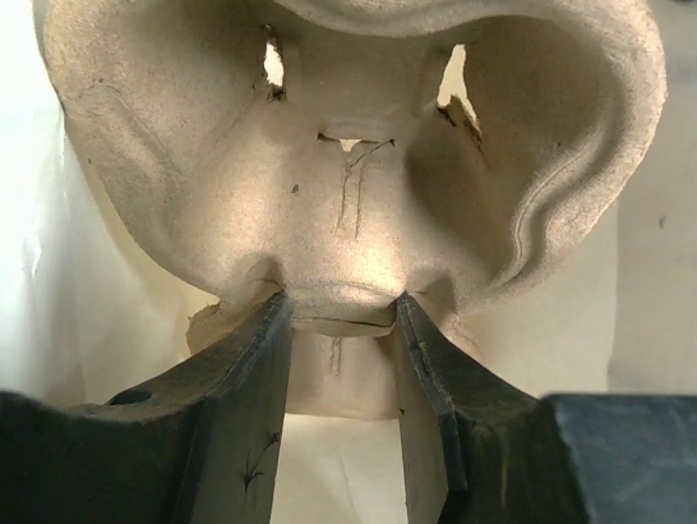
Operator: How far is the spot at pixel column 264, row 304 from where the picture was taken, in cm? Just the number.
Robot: 13
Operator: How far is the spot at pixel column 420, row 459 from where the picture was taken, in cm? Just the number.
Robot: 8
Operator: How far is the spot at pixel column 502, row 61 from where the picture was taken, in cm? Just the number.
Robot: 10
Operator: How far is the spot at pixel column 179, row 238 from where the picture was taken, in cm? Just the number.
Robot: 12
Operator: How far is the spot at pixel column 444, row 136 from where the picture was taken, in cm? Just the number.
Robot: 13
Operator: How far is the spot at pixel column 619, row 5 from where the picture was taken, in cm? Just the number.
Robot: 7
